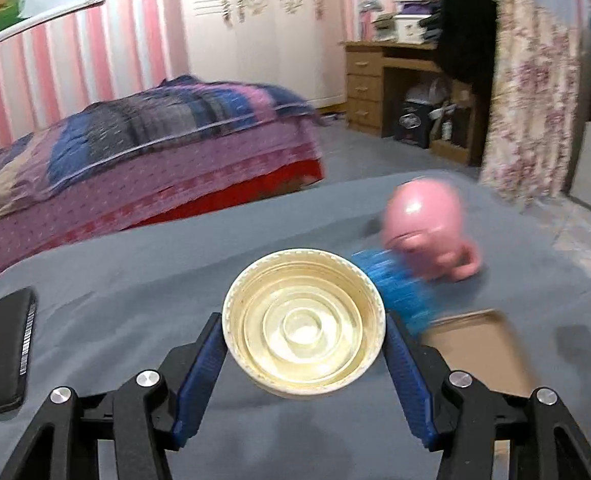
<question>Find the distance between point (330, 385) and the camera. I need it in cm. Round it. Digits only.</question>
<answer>10</answer>
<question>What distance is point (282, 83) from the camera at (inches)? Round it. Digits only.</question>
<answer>100</answer>
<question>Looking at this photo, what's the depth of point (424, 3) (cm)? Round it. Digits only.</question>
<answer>164</answer>
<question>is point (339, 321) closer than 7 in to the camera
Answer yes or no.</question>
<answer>yes</answer>
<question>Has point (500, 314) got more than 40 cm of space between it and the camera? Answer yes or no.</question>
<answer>no</answer>
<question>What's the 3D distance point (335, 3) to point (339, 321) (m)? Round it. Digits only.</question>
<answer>3.29</answer>
